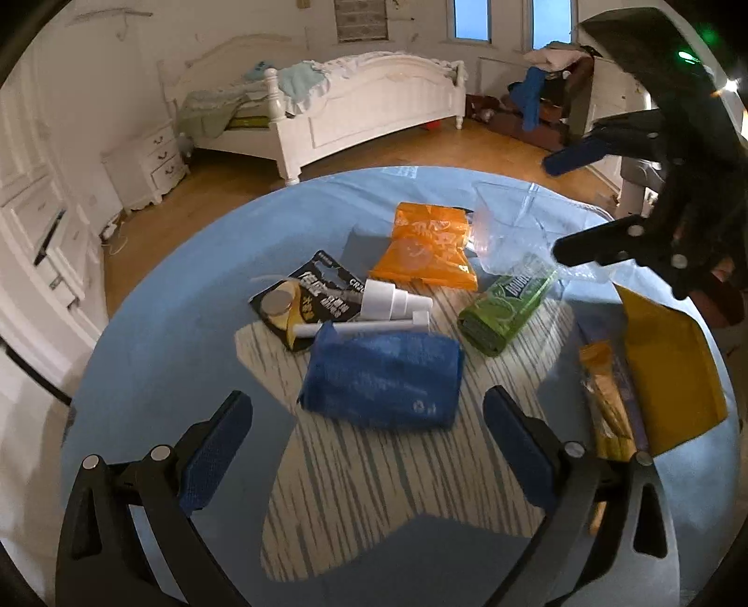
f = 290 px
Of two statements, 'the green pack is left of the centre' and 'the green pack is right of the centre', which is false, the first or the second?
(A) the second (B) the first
B
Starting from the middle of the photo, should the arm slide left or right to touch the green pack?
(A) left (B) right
B
